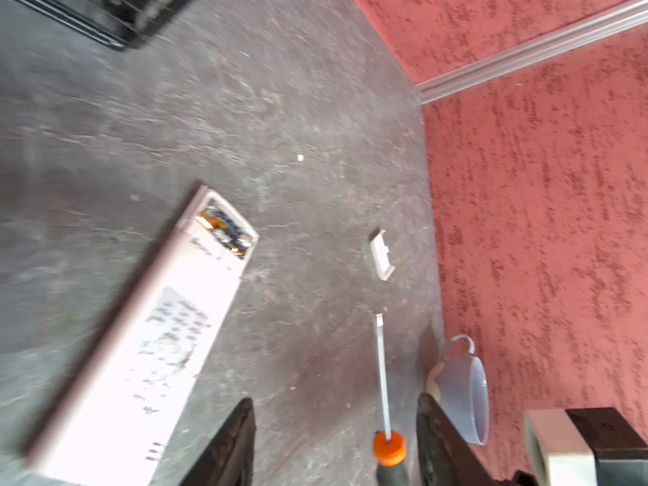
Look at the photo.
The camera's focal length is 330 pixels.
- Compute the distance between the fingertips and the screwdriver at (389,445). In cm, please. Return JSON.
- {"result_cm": 11.6}
